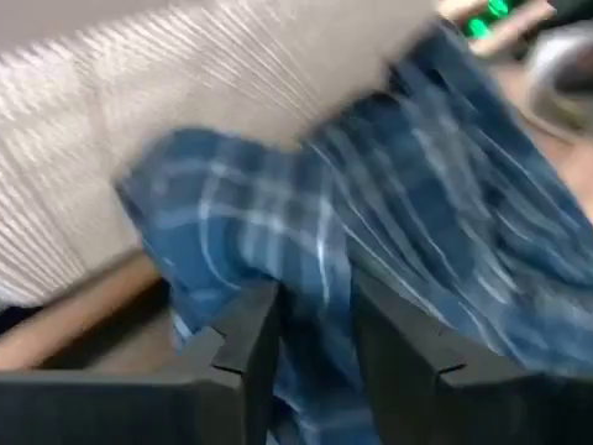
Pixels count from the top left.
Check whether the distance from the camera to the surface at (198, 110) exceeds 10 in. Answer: no
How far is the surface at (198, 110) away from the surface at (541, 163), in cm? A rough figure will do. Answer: 21 cm
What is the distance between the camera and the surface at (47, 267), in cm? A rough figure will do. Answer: 20 cm
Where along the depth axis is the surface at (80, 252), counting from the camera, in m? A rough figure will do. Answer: 0.21 m
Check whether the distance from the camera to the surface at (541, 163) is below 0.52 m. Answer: yes
